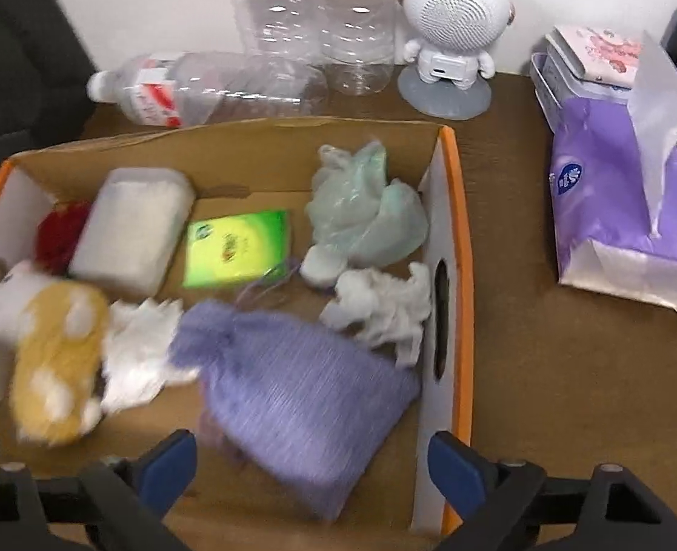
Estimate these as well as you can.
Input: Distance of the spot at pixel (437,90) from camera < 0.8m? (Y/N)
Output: Y.
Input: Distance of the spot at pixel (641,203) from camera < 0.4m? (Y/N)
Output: Y.
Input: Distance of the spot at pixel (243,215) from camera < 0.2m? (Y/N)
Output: N.
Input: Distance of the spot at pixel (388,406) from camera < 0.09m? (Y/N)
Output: N.
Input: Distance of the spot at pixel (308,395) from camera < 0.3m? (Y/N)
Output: Y.
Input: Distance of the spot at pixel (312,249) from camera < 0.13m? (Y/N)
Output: N.
